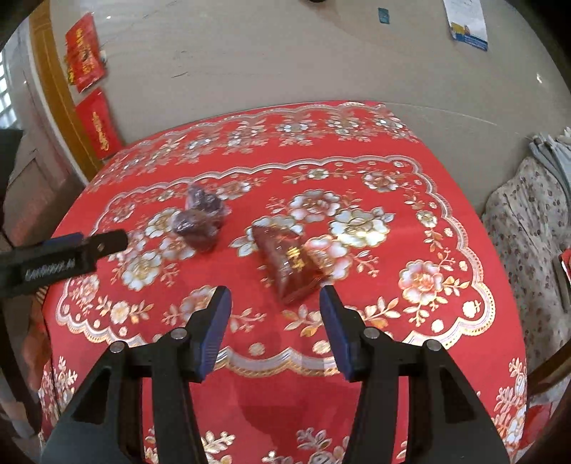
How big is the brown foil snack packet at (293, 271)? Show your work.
True span ~ 6.6 cm
Opposite edges: (273, 227), (305, 296)
Apparent span = sqrt((305 - 273)**2 + (296 - 227)**2) = 76 px
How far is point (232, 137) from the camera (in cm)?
41.3
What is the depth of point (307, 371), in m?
0.141
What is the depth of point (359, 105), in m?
0.452
